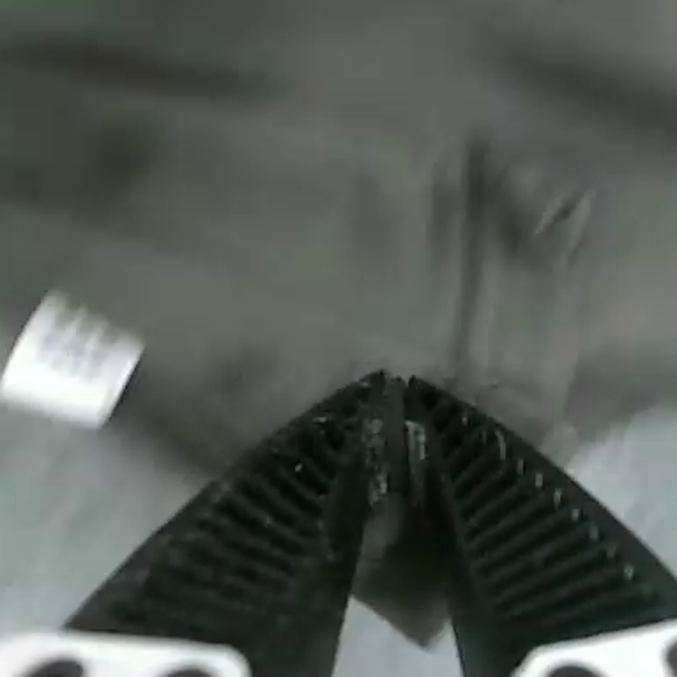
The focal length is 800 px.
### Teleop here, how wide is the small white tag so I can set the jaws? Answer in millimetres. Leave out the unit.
23

